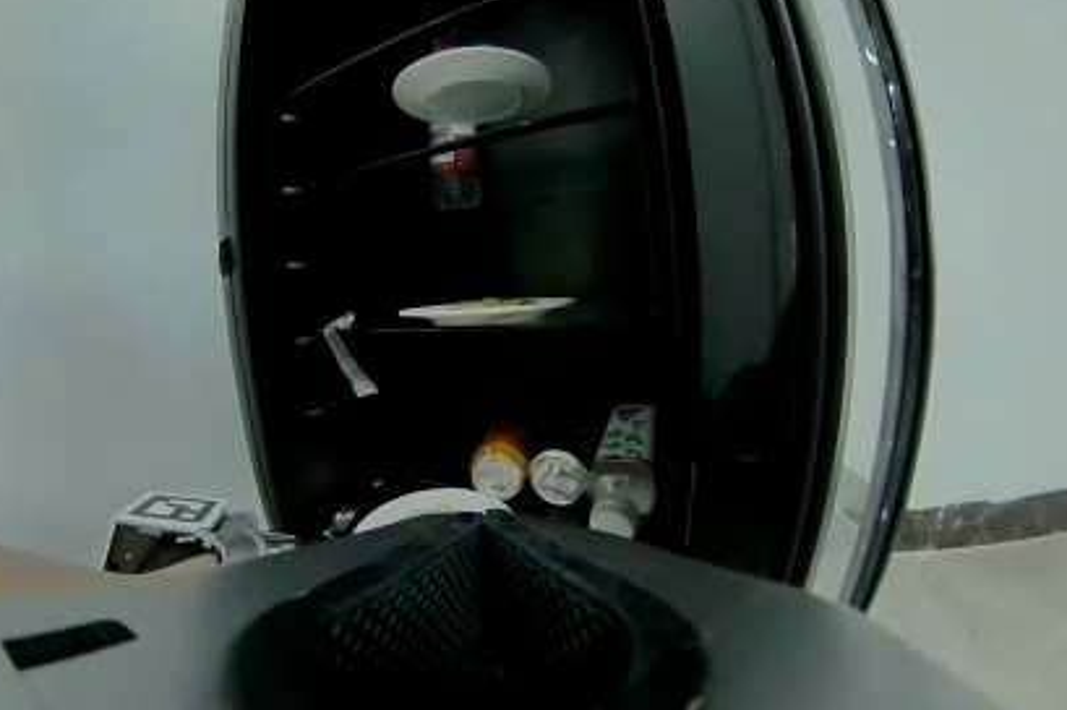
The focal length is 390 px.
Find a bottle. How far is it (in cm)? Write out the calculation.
Position in the image: (502, 458)
Endpoints: (490, 494), (512, 427)
Apparent span = sqrt((512 - 490)^2 + (494 - 427)^2) = 71 px
Actual span: about 7.5 cm
Distance = focal length * actual span / apparent span = 390 * 7.5 / 71 = 41.2 cm
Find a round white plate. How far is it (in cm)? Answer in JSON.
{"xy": [450, 314], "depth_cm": 28.8}
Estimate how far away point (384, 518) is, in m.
0.382
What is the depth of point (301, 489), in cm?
33.4
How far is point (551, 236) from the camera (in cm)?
48.1
